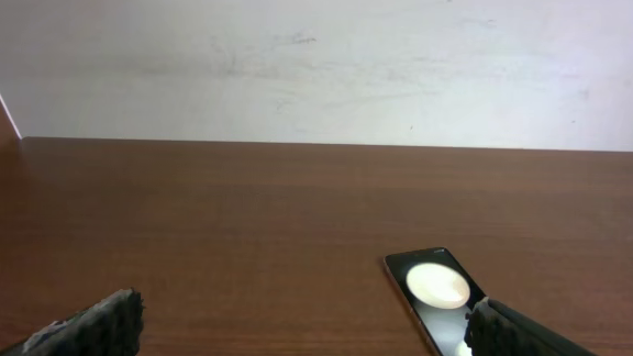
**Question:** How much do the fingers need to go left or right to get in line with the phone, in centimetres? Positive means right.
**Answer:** 12

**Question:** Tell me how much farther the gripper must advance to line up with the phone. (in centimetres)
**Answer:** 17

